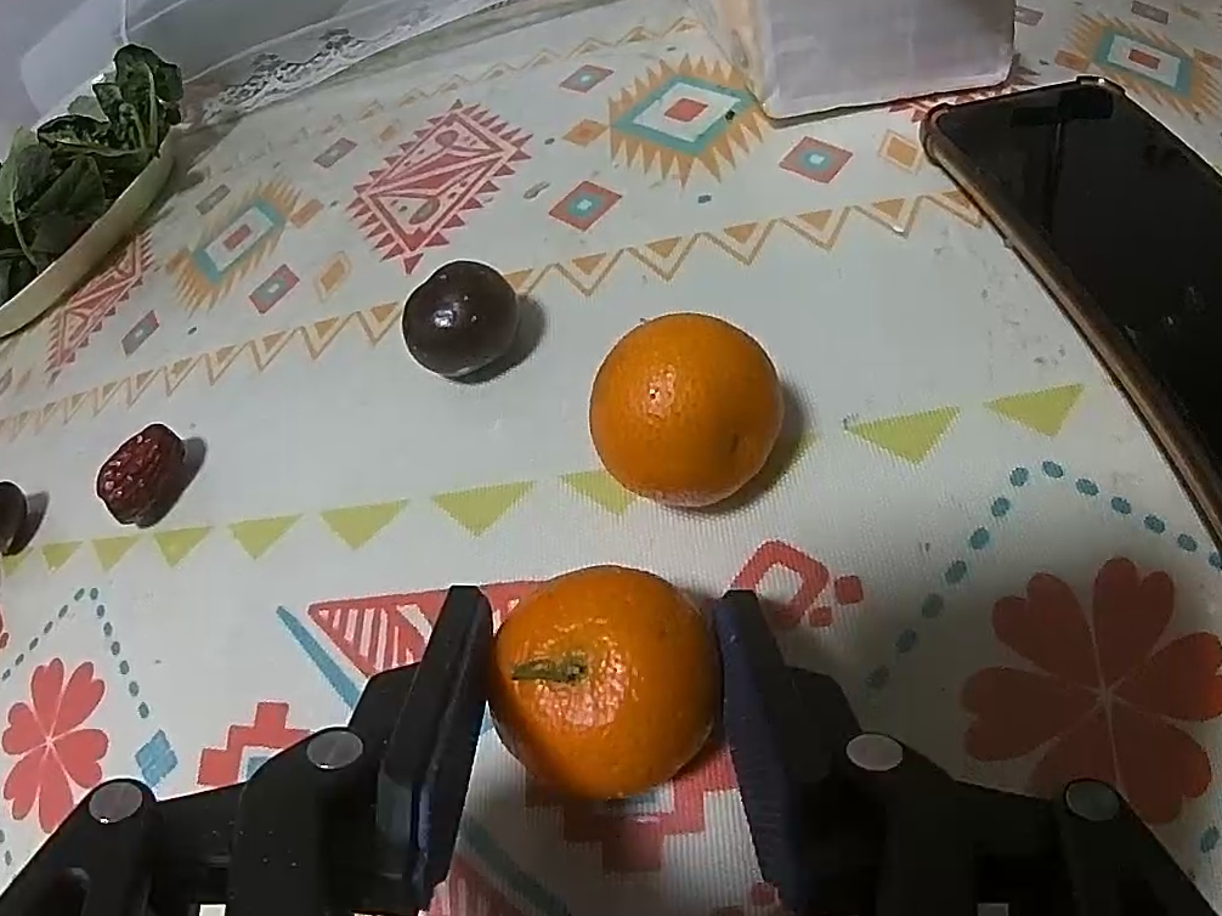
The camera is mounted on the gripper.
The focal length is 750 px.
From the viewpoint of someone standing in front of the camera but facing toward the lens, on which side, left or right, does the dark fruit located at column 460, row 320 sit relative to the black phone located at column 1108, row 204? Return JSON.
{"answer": "right"}
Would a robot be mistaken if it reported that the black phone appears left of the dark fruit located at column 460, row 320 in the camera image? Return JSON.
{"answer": "yes"}
